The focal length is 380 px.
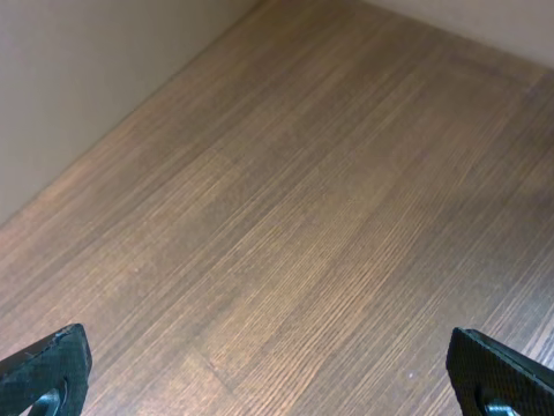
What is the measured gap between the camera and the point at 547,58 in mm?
435

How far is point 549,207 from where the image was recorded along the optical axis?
35.6 centimetres

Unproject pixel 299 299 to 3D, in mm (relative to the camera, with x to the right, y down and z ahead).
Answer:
(21, 86, 352)

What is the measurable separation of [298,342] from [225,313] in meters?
0.074

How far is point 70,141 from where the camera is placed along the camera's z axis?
1.513 feet

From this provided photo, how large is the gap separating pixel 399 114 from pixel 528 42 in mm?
178

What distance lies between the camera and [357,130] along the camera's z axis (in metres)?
0.436

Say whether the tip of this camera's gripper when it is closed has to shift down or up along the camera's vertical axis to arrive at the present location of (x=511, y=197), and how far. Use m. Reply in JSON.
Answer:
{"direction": "up", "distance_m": 0.045}

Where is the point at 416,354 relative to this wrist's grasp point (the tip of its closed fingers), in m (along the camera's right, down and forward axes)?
(0.117, 0.089, 0.220)

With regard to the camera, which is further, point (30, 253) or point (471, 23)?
point (471, 23)

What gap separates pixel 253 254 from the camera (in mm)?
382

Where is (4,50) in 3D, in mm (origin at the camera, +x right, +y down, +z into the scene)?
(-262, -152, 357)

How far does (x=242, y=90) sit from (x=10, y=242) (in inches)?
13.21

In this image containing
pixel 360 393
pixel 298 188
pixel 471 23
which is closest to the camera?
pixel 360 393

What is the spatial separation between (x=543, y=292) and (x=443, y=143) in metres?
0.175

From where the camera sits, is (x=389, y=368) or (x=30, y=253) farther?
(x=30, y=253)

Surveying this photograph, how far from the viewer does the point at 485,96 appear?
0.430 metres

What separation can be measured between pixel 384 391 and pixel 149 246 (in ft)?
0.885

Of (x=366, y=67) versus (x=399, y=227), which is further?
(x=366, y=67)

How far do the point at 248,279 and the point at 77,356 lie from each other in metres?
0.284

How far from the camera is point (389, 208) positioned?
0.382 metres

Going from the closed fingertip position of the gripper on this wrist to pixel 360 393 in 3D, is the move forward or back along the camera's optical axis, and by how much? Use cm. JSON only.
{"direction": "forward", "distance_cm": 21.2}

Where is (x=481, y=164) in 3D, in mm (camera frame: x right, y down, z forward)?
(215, -45, 389)

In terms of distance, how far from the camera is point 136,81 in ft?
1.600

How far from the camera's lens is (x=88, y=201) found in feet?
1.464

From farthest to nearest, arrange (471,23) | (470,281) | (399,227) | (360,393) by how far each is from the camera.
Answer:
(471,23), (399,227), (470,281), (360,393)

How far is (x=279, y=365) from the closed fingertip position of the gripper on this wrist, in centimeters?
25.5
